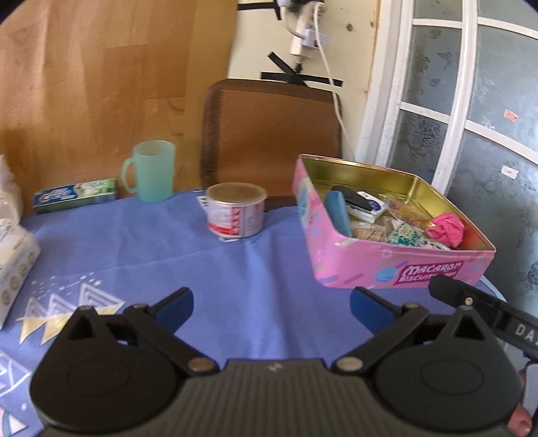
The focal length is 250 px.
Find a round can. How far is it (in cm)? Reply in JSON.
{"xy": [234, 204], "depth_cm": 32.6}
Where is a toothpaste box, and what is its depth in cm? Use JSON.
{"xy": [96, 192], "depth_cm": 39.4}
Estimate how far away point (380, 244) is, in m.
0.253
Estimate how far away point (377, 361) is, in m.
0.059
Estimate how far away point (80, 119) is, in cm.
36.0
